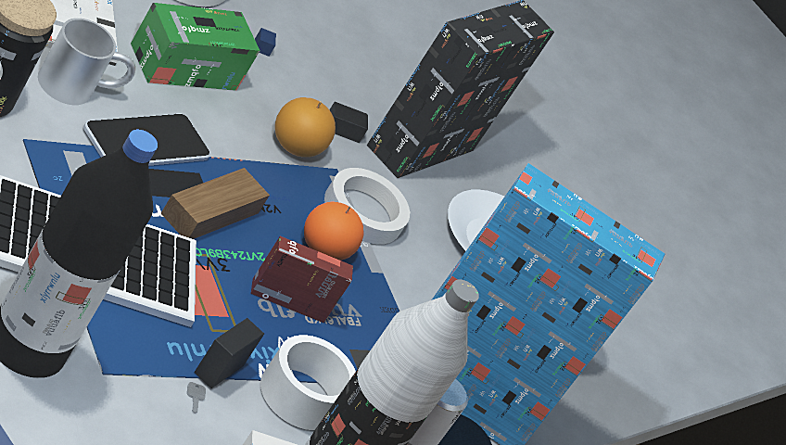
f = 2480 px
Along the viewing direction, how far away is the box at pixel (542, 300)?
Answer: Around 2.72 m
how far away is the spot at (706, 179) from the camera in this shot
Answer: Around 3.44 m
At what distance from the camera does the spot at (323, 316) appear?
Answer: Around 2.83 m
Is the spot at (196, 55) out past 2 m from the camera? Return a boolean.
Answer: True
Has the key at pixel (196, 394) got more than 4 m of space between it and the camera? Return a boolean.
Answer: False
Is the block at pixel (215, 204) nearer to the point the photo was taken from than the spot at (408, 71)? Return a boolean.
Answer: True
Next, the distance between the spot at (152, 68) and the box at pixel (542, 300).
Answer: Around 0.60 m
